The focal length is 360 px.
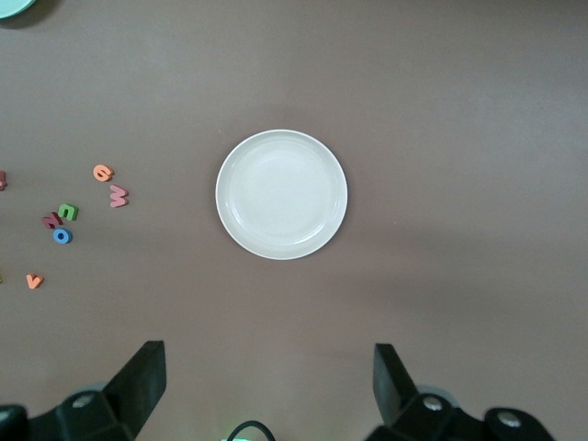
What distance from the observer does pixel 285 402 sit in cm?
64.5

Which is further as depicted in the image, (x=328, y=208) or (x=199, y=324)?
(x=199, y=324)

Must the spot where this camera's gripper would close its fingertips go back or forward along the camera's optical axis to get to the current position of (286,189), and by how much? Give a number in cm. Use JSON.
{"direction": "forward", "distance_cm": 39.0}

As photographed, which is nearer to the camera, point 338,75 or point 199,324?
point 338,75

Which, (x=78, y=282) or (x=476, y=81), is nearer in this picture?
(x=476, y=81)

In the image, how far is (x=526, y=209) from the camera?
555 millimetres

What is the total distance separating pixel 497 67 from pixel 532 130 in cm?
10.8

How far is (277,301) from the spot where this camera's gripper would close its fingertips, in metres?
0.45

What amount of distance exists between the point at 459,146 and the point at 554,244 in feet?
0.75

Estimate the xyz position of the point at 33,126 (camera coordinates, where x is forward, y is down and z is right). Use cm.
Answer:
(54.6, -14.8, -40.8)

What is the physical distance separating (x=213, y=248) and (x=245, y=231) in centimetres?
6.4

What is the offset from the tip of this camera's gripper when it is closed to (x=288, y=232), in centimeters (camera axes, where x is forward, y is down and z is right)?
(40.6, -4.2, -0.3)

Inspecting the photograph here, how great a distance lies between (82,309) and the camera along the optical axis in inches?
24.28

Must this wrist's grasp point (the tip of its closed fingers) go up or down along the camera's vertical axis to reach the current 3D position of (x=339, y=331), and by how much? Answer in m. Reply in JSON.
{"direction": "down", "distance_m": 0.128}

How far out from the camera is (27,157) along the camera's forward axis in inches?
21.94

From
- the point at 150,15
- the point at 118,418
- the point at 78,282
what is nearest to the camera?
the point at 118,418

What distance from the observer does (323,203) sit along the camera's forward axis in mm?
556

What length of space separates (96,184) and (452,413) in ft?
1.97

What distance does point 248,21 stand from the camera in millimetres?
504

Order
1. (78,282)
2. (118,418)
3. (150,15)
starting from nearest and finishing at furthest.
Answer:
(118,418)
(150,15)
(78,282)

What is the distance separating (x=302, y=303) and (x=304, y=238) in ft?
0.38

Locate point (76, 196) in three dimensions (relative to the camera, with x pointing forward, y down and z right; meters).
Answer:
(0.570, -0.042, -0.355)

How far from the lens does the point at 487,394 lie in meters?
0.63

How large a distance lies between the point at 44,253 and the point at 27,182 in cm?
12.0

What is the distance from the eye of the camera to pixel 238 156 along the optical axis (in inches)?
21.01

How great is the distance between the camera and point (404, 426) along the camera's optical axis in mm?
95

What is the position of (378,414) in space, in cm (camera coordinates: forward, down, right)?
(64.4, 35.2, 14.9)
